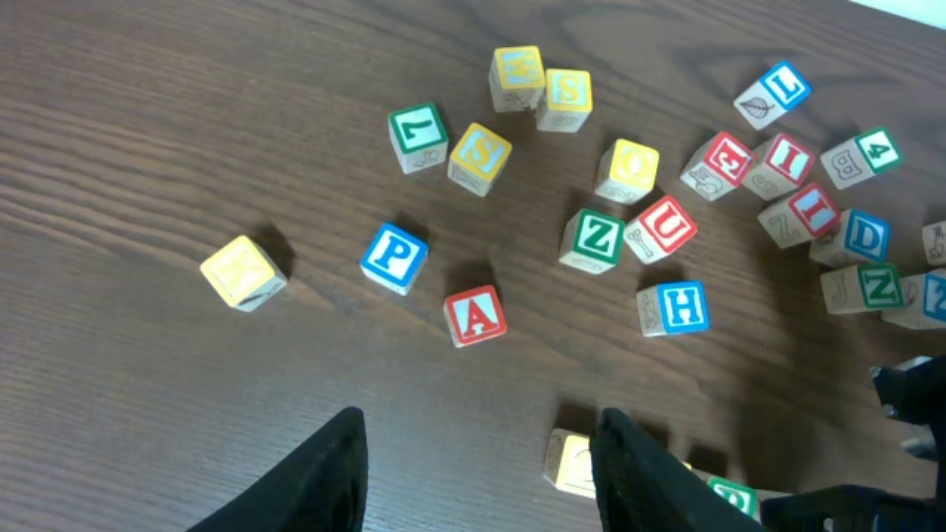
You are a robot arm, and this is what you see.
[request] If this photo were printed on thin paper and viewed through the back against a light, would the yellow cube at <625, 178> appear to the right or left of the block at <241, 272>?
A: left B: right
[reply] A
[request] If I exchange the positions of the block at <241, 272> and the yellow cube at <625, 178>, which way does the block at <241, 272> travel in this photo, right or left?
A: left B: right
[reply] B
